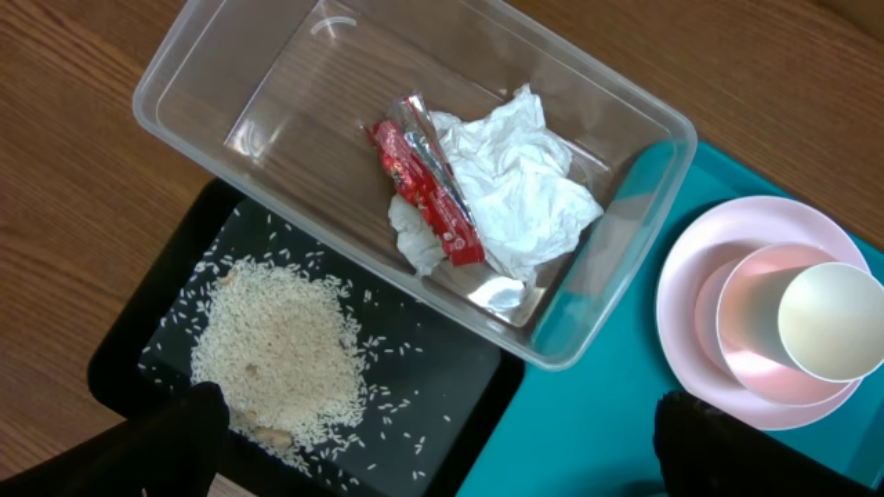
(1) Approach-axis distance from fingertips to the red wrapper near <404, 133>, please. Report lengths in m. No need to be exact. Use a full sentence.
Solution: The forward offset of the red wrapper near <404, 133> from the gripper's fingertips along the gripper's axis is 0.26 m.
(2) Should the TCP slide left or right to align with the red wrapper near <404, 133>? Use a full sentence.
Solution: To center on the red wrapper near <404, 133>, the arm must translate left.
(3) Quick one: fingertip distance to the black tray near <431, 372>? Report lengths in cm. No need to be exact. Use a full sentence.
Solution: Distance from the claw tips to the black tray near <431, 372> is estimated at 27 cm.
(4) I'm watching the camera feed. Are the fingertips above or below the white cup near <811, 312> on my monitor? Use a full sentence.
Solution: In the frame, the fingertips are below the white cup near <811, 312>.
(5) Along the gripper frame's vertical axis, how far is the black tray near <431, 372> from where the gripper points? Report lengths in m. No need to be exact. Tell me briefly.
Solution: Move the gripper 0.18 m down.
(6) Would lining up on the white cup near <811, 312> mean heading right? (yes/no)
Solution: Yes.
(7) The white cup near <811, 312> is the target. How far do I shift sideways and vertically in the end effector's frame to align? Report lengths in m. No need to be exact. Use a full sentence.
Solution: It's 0.24 m right and 0.09 m down in the gripper's frame.
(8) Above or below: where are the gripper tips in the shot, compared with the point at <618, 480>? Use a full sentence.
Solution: In the shot, the gripper tips are above the point at <618, 480>.
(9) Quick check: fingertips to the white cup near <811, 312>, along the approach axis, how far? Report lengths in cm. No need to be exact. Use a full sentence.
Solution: Projected onto the approach axis, the distance from the fingertips to the white cup near <811, 312> comes to 17 cm.
